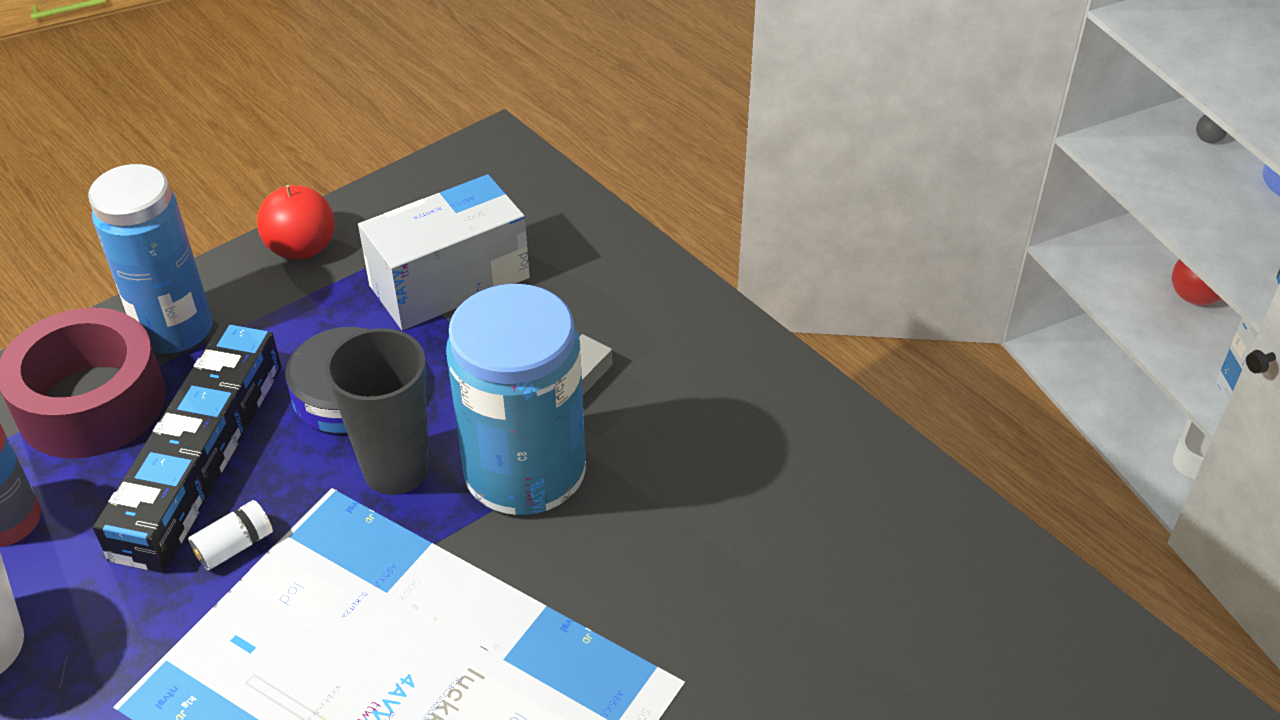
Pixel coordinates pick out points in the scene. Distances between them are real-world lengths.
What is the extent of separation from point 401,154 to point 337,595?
1643 mm

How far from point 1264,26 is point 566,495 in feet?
3.910

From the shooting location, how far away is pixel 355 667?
94.1cm

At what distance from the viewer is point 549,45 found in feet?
9.033

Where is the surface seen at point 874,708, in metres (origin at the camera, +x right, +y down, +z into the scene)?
(0.149, 0.221, 0.920)

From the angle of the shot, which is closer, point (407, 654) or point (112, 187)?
point (407, 654)

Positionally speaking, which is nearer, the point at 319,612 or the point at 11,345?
the point at 319,612

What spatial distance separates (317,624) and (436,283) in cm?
30.0

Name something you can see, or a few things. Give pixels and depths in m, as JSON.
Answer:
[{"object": "cup", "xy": [387, 418], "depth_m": 0.970}]

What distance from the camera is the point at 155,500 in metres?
0.986

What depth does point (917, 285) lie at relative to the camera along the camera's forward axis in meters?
2.127

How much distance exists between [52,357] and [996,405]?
4.601 feet

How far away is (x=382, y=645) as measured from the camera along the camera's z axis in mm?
953

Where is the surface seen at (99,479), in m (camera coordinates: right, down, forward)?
(-0.391, 0.087, 1.051)

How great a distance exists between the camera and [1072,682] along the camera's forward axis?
93.3 cm

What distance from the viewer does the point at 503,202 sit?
1158 millimetres

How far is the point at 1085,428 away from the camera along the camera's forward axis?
2073 mm
